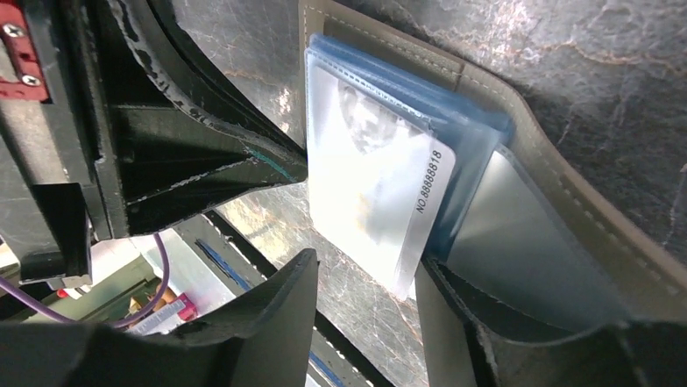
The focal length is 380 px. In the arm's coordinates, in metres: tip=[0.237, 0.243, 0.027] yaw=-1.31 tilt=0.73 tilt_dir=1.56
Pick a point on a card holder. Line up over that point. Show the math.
Card holder: pixel (654, 287)
Going straight down, the gripper lands at: (371, 251)
Error right in the picture ≈ 0.083 m
Error up in the picture ≈ 0.034 m, ignoring height (the point only appears below the landing spot because of the viewpoint)
Picture right, in the arm's axes = (cos(yaw), sin(yaw)) = (cos(-1.31), sin(-1.31)) = (0.258, -0.966)
Picture up, in the arm's axes = (-sin(yaw), cos(yaw)) = (0.966, 0.258)
Move = error right × picture right + error up × picture up = 0.083 × (0.258, -0.966) + 0.034 × (0.966, 0.258) = (0.054, -0.071) m
Target = tip + move = (0.237, 0.243) + (0.054, -0.071) = (0.291, 0.172) m
Distance to move = √(0.054² + (-0.071)²) = 0.089 m
Lined up before the move (within 0.02 m)? 0.089 ≥ 0.02, so no
